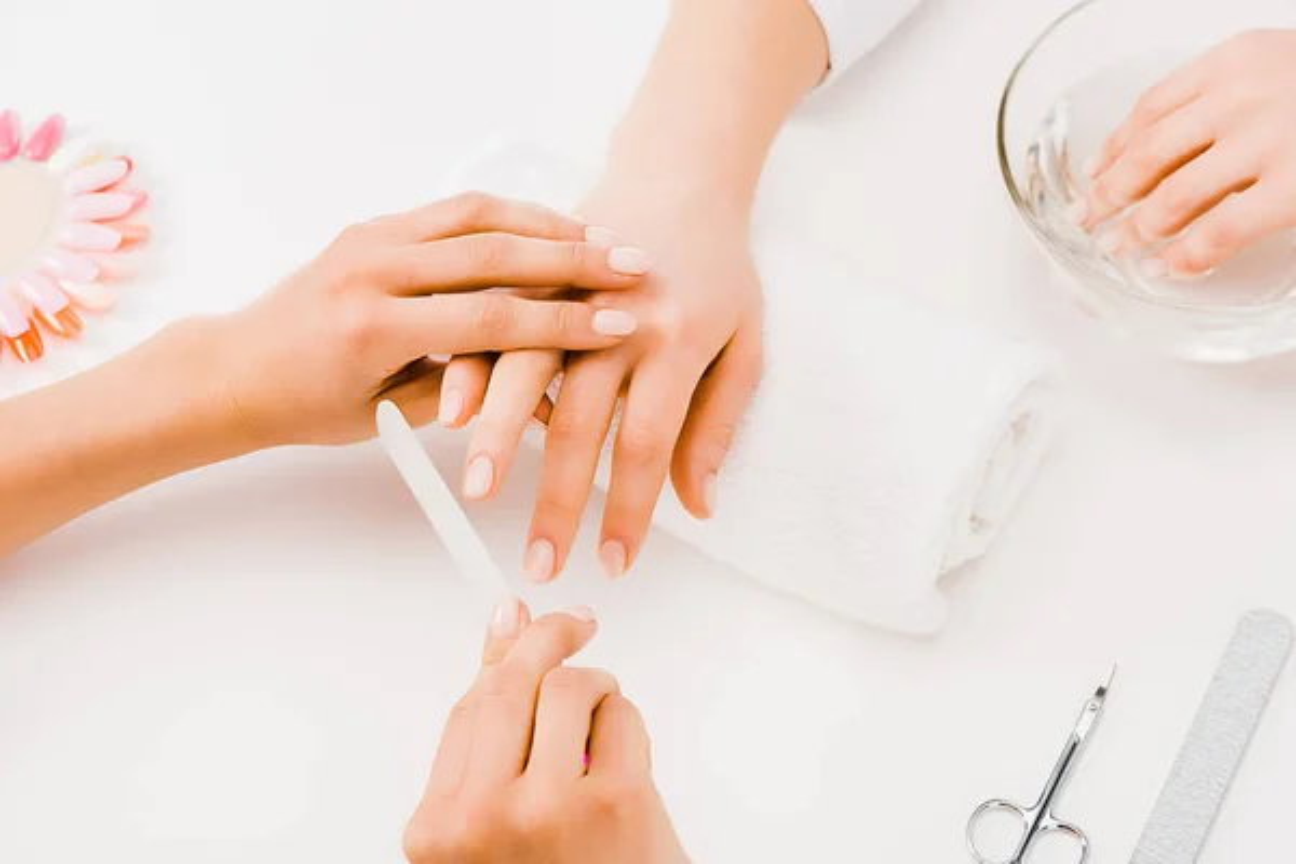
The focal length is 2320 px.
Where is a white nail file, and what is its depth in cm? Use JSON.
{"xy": [439, 502], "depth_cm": 83.7}
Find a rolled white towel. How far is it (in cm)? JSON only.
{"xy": [852, 433], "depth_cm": 89.5}
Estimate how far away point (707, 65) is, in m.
1.007
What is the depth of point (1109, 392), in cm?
96.4
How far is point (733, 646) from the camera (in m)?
0.923
